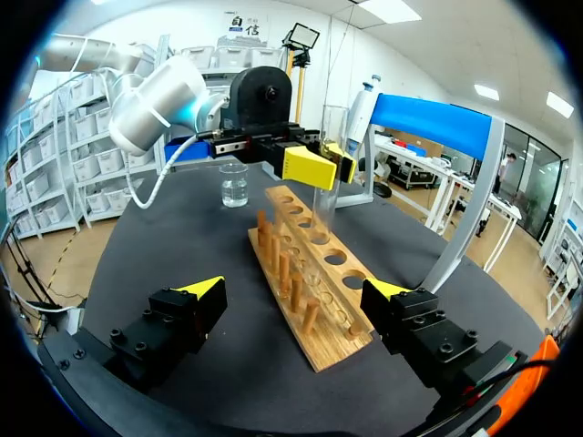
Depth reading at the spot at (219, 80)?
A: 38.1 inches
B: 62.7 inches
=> B
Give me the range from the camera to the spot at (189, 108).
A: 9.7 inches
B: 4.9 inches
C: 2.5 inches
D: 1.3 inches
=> A
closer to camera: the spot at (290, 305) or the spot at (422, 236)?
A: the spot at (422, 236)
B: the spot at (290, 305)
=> B
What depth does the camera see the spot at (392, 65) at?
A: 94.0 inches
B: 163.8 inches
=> A
